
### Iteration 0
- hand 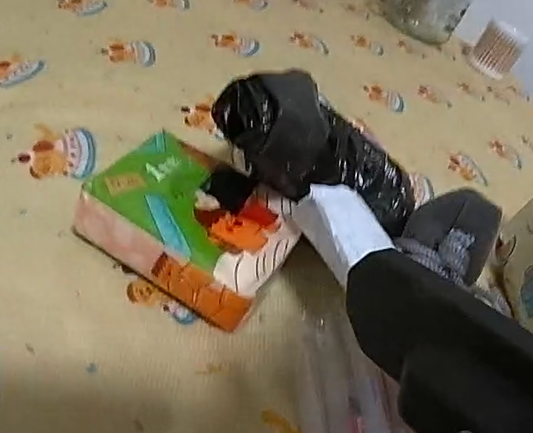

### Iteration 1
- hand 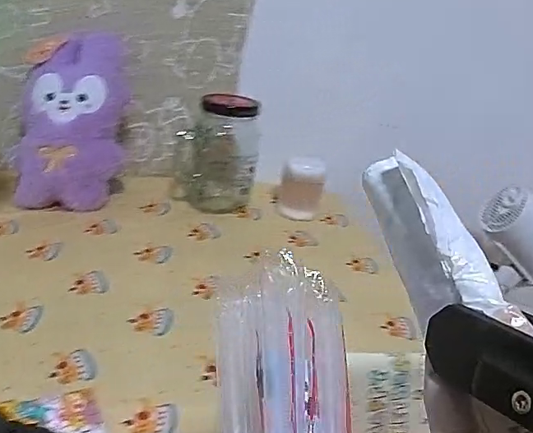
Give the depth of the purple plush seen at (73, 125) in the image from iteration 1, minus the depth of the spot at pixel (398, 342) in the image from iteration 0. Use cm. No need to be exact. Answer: 49cm.
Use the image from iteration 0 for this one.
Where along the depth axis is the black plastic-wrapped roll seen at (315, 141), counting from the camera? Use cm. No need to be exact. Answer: Approximately 17cm.
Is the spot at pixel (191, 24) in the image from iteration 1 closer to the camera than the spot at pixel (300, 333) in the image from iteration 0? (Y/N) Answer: N.
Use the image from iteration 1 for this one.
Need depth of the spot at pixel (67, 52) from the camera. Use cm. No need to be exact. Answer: Approximately 58cm.
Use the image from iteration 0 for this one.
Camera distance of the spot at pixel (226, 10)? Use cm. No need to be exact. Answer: Approximately 40cm.
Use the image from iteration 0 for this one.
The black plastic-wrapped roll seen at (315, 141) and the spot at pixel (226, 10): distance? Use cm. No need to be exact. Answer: Approximately 28cm.
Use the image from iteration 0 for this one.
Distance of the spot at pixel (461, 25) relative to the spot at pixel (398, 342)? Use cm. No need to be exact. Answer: Approximately 71cm.
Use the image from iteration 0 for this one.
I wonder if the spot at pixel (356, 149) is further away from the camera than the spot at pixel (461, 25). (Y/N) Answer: N.
